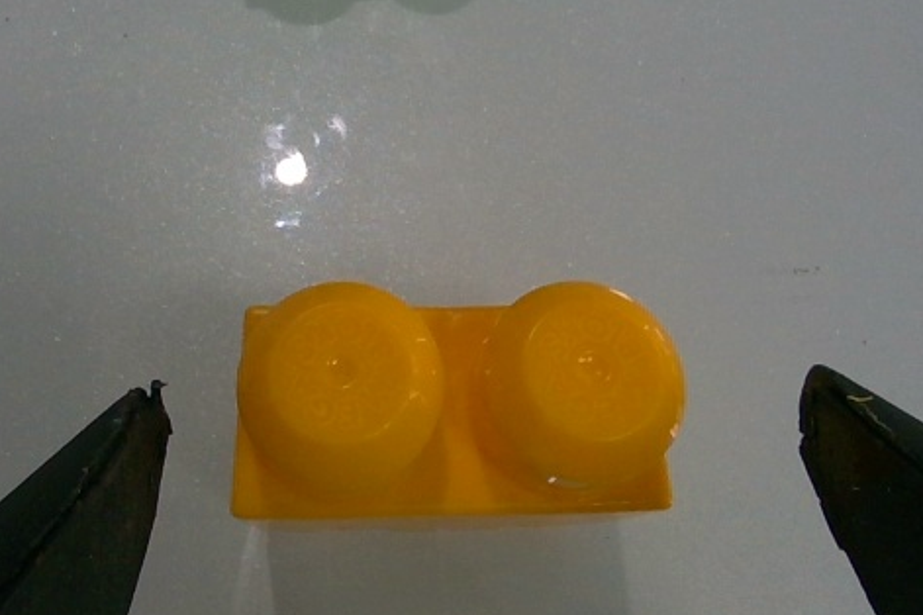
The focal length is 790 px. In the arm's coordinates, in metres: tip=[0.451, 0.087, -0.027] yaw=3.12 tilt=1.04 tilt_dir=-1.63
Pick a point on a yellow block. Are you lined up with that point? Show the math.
Yellow block: at (459, 406)
Spot straight below the gripper: (459, 376)
Offset right in the image ≈ 0.001 m
Offset up in the image ≈ -0.002 m
Image right, in the arm's axes = (cos(yaw), sin(yaw)) = (cos(3.12), sin(3.12)) = (-1.000, 0.022)
Image up, in the arm's axes = (-sin(yaw), cos(yaw)) = (-0.022, -1.000)
Move = offset right · image right + offset up · image up = 0.001 · (-1.000, 0.022) + (-0.002) · (-0.022, -1.000) = (-0.001, 0.002) m
New position = tip + move = (0.451, 0.087) + (-0.001, 0.002) = (0.450, 0.089) m
Distance to move = √((-0.001)² + 0.002²) = 0.002 m
Lined up (within 0.02 m)? 0.002 < 0.02, so yes
